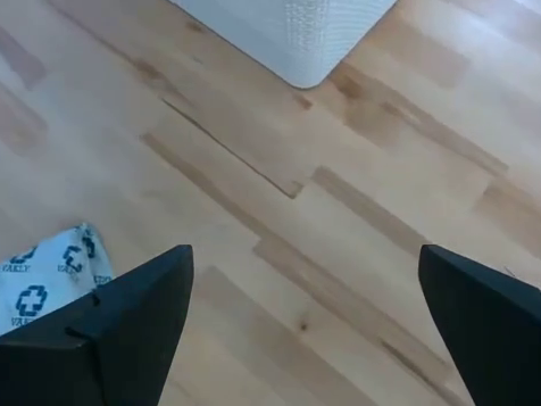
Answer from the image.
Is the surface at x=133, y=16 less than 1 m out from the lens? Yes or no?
yes
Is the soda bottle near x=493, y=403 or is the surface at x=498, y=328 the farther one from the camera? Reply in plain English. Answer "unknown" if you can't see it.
unknown
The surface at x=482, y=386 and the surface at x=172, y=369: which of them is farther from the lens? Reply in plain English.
Depth comparison of the surface at x=482, y=386 and the surface at x=172, y=369: the farther is the surface at x=172, y=369.
